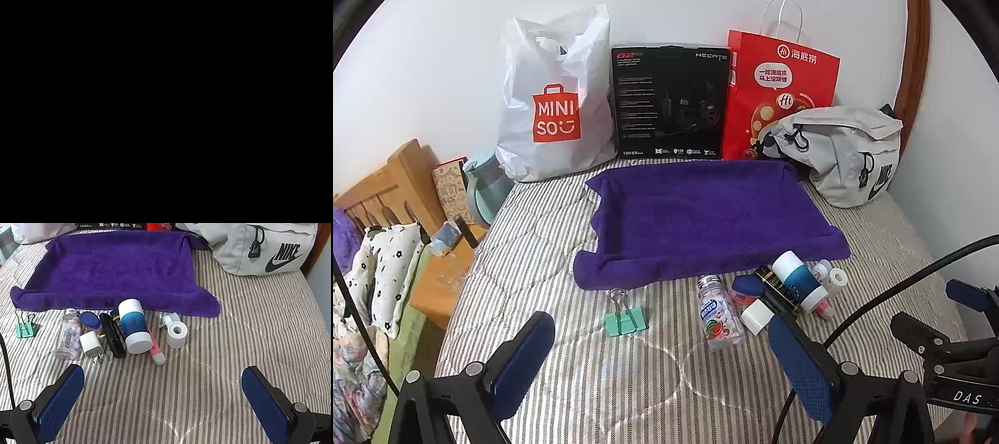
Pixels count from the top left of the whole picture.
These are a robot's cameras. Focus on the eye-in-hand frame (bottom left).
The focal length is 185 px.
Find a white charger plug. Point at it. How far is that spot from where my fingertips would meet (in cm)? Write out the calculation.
Where the fingertips would meet: at (165, 363), depth ≈ 12.9 cm
White charger plug: at (91, 344), depth ≈ 24.6 cm
Forward = object depth − fingertip depth = 24.6 − 12.9 = 11.7 cm
Right of the fingertips ≈ -10.4 cm
Down from the fingertips ≈ 0.9 cm
Straight-line distance = √(forward² + right² + down²) = √(11.7² + (-10.4)² + 0.9²) = 15.7 cm
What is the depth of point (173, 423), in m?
0.208
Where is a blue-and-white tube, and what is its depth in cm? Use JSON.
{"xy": [134, 326], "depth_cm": 24.7}
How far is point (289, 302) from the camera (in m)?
0.351
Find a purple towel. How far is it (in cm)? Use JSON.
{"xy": [112, 264], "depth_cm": 37.9}
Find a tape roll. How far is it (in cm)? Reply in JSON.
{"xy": [177, 332], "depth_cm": 27.2}
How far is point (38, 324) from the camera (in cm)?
28.4
